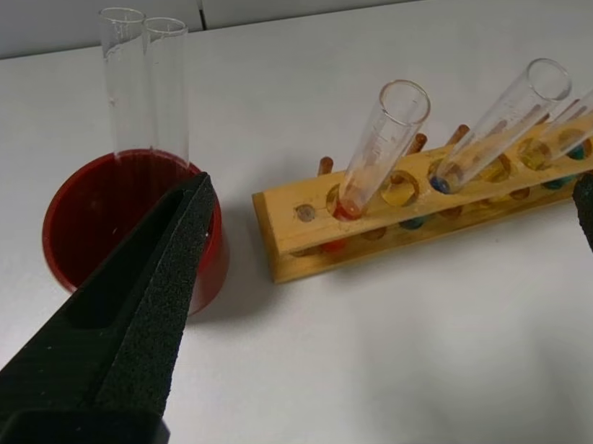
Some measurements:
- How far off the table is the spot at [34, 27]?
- 2.5 centimeters
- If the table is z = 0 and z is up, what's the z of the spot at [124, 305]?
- 23.0 centimeters
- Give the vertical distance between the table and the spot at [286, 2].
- 1.7 centimeters
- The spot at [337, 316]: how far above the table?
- 0.0 centimeters
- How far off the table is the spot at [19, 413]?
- 24.2 centimeters
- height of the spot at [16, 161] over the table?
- 0.0 centimeters
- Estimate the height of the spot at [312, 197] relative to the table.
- 8.9 centimeters
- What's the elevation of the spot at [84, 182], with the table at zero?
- 8.7 centimeters
